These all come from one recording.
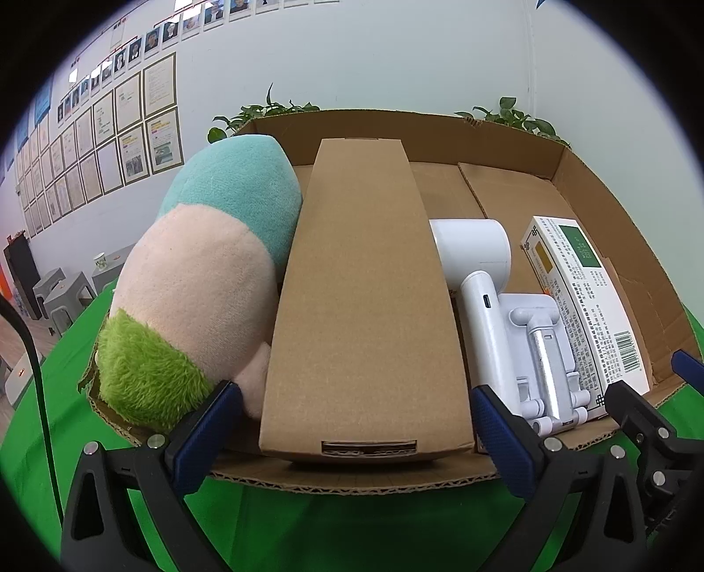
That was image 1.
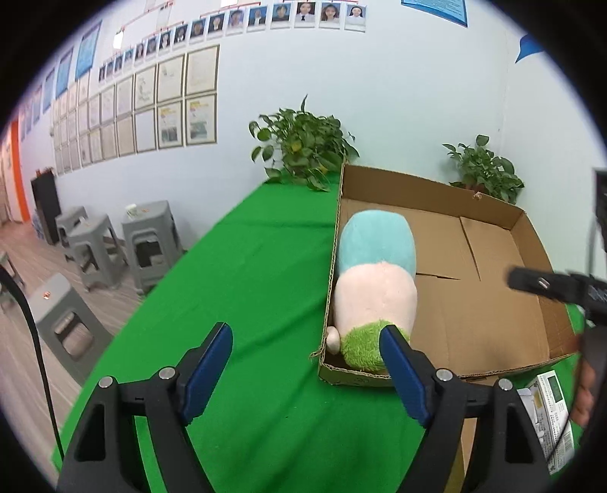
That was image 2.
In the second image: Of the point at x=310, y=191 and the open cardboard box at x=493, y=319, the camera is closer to the open cardboard box at x=493, y=319.
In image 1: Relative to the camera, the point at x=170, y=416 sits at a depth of 7 cm.
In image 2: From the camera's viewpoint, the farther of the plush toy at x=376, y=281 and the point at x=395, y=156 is the point at x=395, y=156.
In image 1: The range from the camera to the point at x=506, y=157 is 28 cm.
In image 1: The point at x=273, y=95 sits 77 cm from the camera.
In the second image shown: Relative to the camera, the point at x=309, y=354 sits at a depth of 26 cm.
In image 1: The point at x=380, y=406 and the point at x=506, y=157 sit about 35 cm from each other.
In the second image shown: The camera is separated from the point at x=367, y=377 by 17 cm.
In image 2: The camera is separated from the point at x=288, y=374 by 24 cm.
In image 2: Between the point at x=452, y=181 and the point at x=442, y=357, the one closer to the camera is the point at x=442, y=357.
